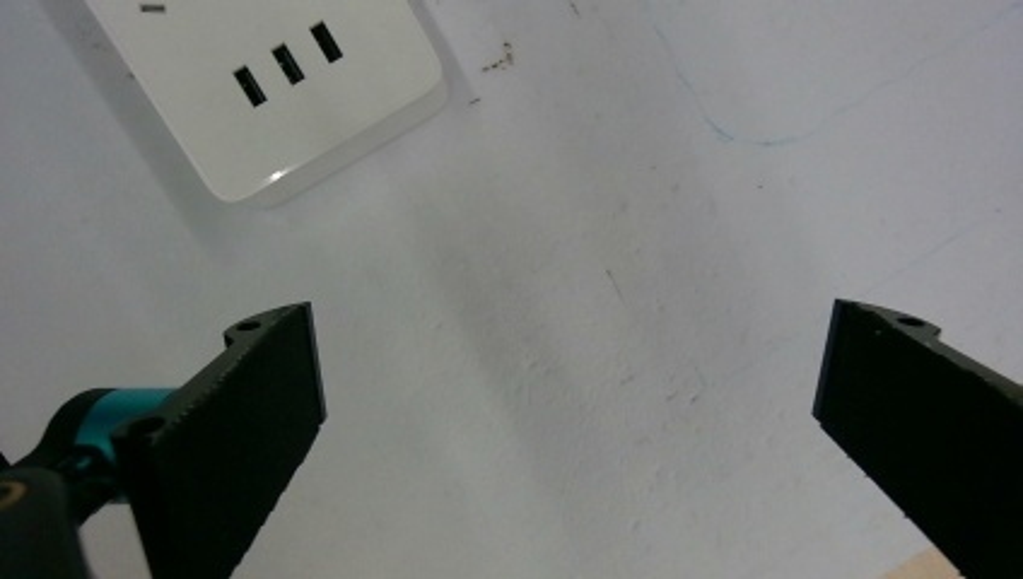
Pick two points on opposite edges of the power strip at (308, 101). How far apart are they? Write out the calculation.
Actual span ~ 9.0 cm
Endpoints: (150, 101), (440, 101)
Span in pixels = 440 - 150 = 290 px
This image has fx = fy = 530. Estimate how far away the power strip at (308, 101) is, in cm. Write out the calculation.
Distance = focal length * actual span / span in pixels = 530 * 9.0 / 290 = 16.4 cm
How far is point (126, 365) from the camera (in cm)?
19.9
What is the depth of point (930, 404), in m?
0.07
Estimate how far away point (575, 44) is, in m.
0.20
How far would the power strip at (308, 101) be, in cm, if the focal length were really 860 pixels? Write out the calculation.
Distance = focal length * actual span / span in pixels = 860 * 9.0 / 290 = 26.7 cm
